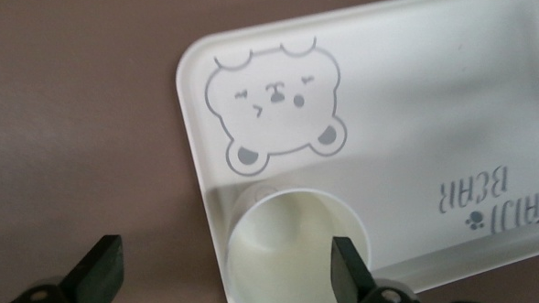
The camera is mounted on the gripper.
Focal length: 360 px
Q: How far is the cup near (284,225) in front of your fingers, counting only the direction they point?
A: About 9.8 centimeters
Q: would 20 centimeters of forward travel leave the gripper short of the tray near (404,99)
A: No
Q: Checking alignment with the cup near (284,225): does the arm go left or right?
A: Right
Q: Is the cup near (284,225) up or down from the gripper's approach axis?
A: Down
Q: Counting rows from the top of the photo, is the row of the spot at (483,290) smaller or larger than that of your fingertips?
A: Larger
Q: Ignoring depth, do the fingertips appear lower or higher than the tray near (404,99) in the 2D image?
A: Lower
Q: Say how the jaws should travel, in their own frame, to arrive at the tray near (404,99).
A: 13.1 centimeters to the right, 7.0 centimeters up, 11.9 centimeters forward
